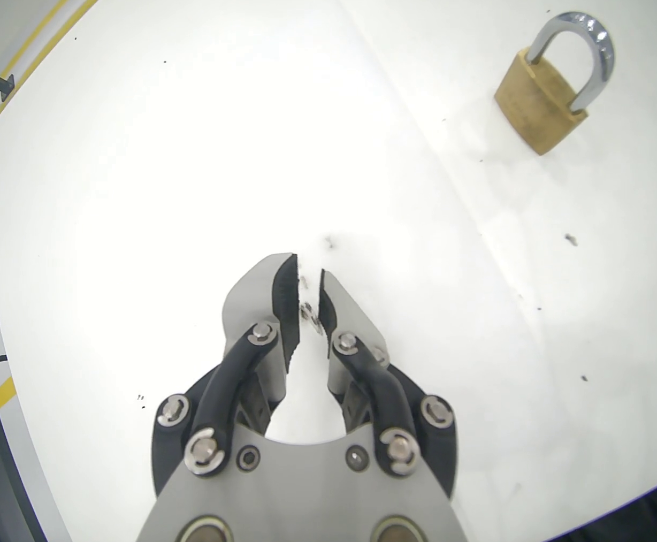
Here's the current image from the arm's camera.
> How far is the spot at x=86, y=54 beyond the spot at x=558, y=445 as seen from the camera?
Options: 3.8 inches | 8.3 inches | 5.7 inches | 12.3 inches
3.8 inches
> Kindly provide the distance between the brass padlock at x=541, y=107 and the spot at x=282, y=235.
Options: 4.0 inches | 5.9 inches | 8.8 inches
5.9 inches
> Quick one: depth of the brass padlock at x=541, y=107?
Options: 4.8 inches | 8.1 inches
4.8 inches
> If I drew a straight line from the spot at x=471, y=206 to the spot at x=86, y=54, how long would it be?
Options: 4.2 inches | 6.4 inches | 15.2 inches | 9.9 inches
15.2 inches
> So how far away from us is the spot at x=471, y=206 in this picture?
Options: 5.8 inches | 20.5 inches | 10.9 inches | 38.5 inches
5.8 inches
